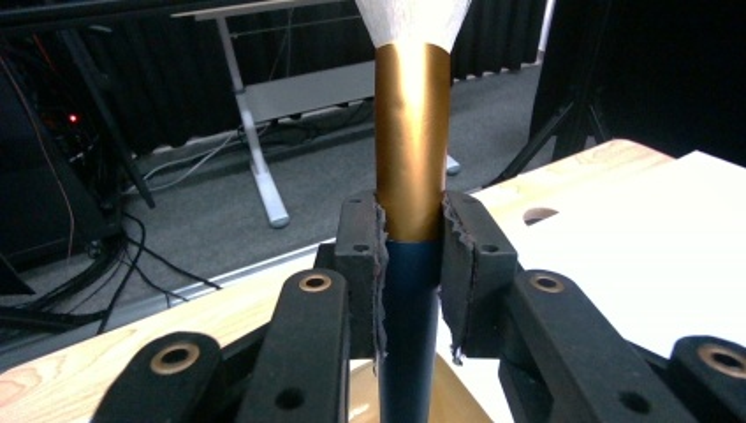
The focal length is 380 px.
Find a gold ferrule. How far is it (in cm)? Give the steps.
Position in the image: (412, 64)
Edge pixels: (412, 44), (412, 240)
Apparent size = 240 - 44 = 196 px
Actual size ≈ 4.4 cm
Depth = focal length · actual size / apparent size = 380 · 4.4 / 196 = 8.5 cm
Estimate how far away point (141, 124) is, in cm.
185.2
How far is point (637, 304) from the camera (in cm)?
31.9
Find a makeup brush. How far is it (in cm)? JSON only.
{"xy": [412, 25], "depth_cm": 8.6}
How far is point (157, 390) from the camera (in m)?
0.051
